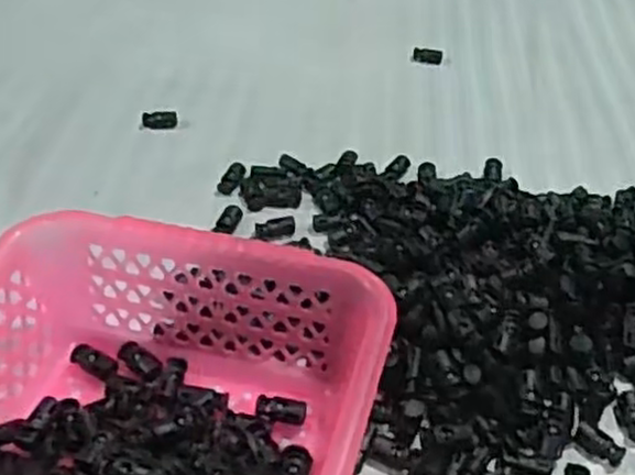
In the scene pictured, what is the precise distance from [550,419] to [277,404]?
147 millimetres

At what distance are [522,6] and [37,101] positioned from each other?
0.48m

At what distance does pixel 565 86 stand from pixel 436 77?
11.4 cm

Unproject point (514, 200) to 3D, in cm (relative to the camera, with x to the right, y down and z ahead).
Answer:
(13.1, -2.4, 51.8)

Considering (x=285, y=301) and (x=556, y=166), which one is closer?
(x=285, y=301)

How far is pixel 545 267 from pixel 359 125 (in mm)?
234

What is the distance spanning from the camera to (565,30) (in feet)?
2.49

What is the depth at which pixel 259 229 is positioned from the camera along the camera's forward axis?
545mm

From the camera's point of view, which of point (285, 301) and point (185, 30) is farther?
point (185, 30)

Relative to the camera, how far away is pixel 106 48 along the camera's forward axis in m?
0.74

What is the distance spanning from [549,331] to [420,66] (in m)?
0.33

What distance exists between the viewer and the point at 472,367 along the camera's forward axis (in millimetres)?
434

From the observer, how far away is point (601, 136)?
24.55 inches

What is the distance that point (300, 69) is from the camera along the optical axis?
70.8 centimetres

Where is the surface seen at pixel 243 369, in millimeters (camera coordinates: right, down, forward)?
(-41, 74, 459)

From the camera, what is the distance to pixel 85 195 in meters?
0.60

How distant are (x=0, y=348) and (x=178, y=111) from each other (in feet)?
0.92

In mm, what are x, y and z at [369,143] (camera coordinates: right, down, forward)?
(40, -73, 615)

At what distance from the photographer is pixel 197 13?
2.580 ft

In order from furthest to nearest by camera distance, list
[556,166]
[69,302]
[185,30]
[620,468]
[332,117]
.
[185,30] → [332,117] → [556,166] → [69,302] → [620,468]

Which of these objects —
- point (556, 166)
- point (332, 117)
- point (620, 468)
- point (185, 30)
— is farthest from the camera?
point (185, 30)

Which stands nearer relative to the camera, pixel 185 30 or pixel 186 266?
pixel 186 266

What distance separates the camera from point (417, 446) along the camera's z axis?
1.381 ft
